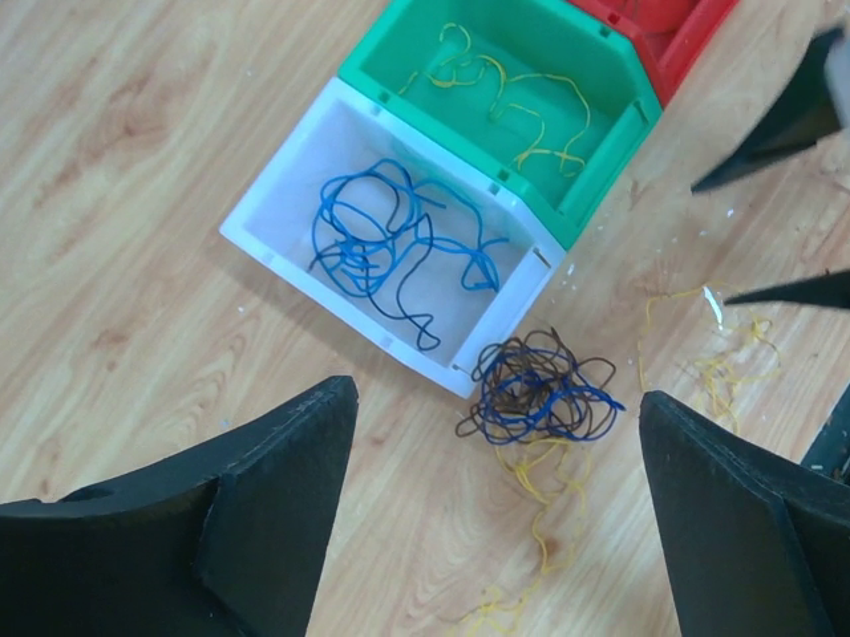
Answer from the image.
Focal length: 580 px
Is the red plastic bin at pixel column 670, row 27 closest to the left or right edge of the photo?
right
Would someone who claims the red plastic bin at pixel column 670, row 27 lies right of the image centre be mistaken?
no
